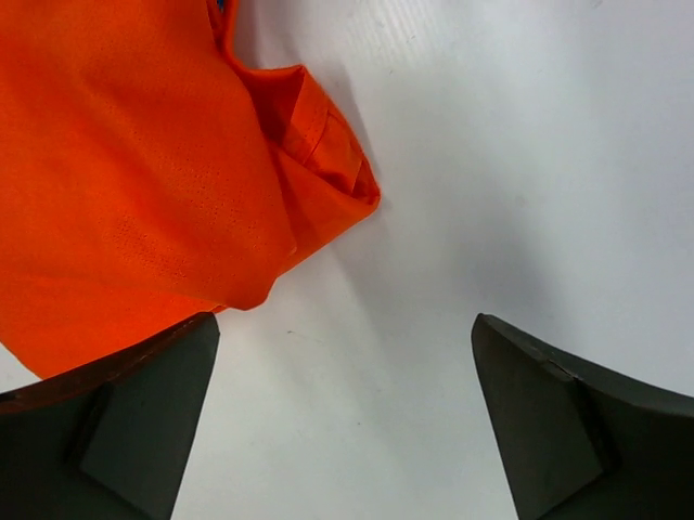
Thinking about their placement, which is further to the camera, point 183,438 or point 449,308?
point 449,308

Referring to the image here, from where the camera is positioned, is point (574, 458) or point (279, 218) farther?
point (279, 218)

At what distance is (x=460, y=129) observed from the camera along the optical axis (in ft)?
0.629

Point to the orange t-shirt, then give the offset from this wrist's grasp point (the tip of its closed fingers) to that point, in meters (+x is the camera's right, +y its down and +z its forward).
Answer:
(130, 161), offset (-0.071, -0.053, -0.007)

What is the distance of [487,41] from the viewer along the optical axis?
0.580 ft

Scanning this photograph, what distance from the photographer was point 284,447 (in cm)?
28.2

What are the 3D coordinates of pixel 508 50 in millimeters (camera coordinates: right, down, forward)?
(69, -87, 177)

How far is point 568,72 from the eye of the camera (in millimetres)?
177

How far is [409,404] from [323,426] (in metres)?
0.057

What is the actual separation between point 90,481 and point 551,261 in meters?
0.203

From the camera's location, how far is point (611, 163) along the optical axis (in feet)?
0.618

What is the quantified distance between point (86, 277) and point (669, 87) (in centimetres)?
24.9

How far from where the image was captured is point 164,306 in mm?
180

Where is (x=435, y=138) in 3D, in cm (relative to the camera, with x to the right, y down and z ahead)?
(4.2, -5.5, 19.4)

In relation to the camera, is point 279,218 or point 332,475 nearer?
point 279,218

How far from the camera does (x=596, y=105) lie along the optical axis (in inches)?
7.11

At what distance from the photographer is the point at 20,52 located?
138mm

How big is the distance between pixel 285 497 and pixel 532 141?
27.8cm
